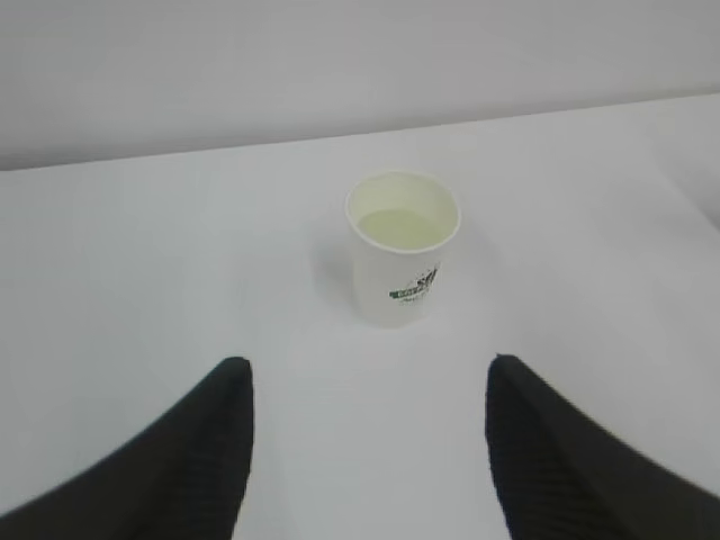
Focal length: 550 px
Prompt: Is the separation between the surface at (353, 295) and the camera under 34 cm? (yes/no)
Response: No

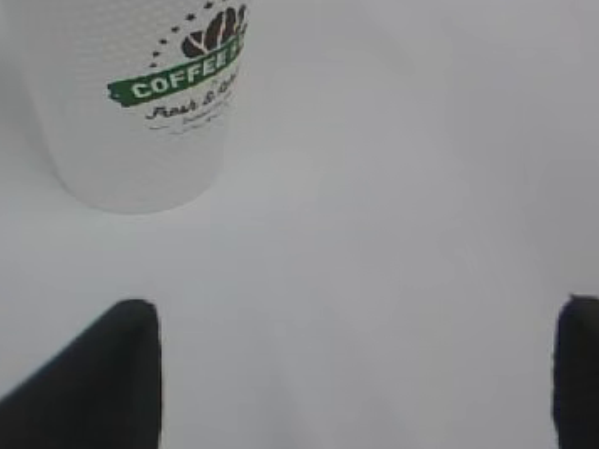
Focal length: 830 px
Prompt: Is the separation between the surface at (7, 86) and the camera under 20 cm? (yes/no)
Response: No

